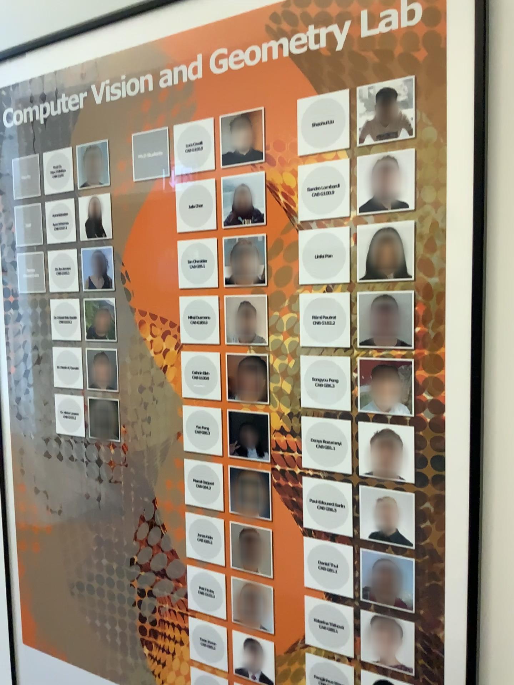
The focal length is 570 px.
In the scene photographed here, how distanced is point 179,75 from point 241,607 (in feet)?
2.74

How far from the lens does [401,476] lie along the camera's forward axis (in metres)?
0.75

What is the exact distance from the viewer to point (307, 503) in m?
0.82

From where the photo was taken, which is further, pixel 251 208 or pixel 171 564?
pixel 171 564

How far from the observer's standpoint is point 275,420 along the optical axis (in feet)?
2.76

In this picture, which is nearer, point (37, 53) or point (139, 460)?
point (139, 460)

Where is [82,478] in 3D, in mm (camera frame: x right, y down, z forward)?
(-318, 265, 1051)

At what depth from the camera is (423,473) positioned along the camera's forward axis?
0.74 metres

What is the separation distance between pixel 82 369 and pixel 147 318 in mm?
183

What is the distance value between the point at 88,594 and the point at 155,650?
17 cm

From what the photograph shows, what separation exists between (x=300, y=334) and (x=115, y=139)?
0.47 metres

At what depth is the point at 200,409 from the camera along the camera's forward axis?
0.90 meters

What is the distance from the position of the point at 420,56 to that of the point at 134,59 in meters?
0.47

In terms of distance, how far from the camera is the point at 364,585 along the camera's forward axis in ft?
2.60

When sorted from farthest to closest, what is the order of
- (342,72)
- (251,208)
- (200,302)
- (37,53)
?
(37,53), (200,302), (251,208), (342,72)

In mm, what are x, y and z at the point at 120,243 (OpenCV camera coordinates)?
(-229, -155, 965)

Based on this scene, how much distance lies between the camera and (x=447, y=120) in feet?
2.28

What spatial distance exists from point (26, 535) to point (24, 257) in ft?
1.83

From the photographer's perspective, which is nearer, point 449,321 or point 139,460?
point 449,321

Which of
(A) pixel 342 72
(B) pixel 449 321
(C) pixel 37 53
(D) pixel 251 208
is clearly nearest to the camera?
(B) pixel 449 321

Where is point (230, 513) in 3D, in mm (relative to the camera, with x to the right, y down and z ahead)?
(-40, 279, 891)

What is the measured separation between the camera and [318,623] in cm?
83

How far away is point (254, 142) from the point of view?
83 centimetres
